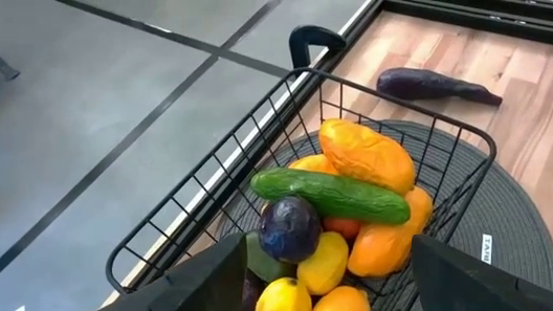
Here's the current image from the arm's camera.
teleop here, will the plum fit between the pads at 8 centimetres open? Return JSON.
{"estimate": true}
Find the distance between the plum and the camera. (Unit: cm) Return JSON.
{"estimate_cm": 30.4}
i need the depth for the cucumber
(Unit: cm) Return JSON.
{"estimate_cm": 33.1}
